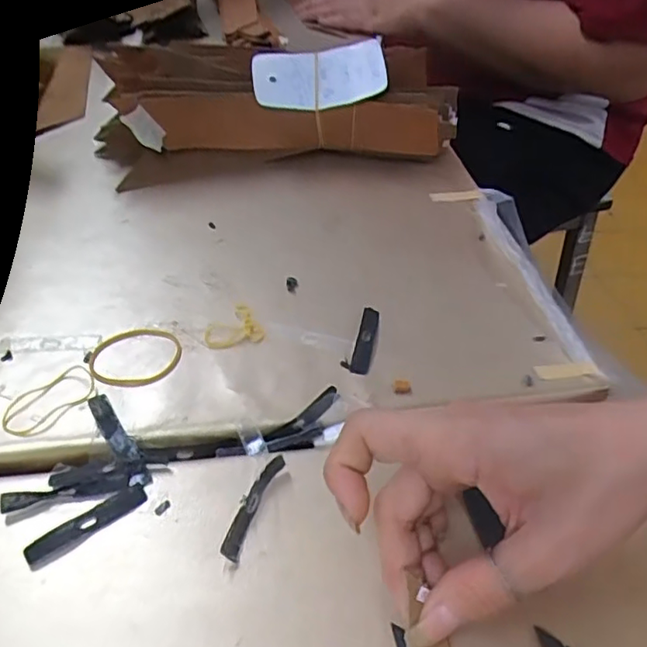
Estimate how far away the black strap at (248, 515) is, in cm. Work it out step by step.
Edges: (279, 454), (227, 560)
Physical size ~ 5.3 cm
Size in the image = sqrt((279 - 227)**2 + (560 - 454)**2) = 118 px
Focal length ~ 600 px
Depth = focal length * physical size / size in the image = 600 * 5.3 / 118 = 26.9 cm
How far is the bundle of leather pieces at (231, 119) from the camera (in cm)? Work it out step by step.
Edges: (118, 121), (454, 88)
Physical size ~ 27.9 cm
Size in the image = sqrt((454 - 118)**2 + (121 - 88)**2) = 338 px
Depth = focal length * physical size / size in the image = 600 * 27.9 / 338 = 49.5 cm
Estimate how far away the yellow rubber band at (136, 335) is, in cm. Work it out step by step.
Edges: (89, 370), (182, 347)
Physical size ~ 5.2 cm
Size in the image = sqrt((182 - 89)**2 + (370 - 347)**2) = 96 px
Depth = focal length * physical size / size in the image = 600 * 5.2 / 96 = 32.5 cm
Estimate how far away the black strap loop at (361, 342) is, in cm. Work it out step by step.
Edges: (378, 312), (351, 373)
Physical size ~ 3.9 cm
Size in the image = sqrt((378 - 351)**2 + (373 - 312)**2) = 67 px
Depth = focal length * physical size / size in the image = 600 * 3.9 / 67 = 34.9 cm
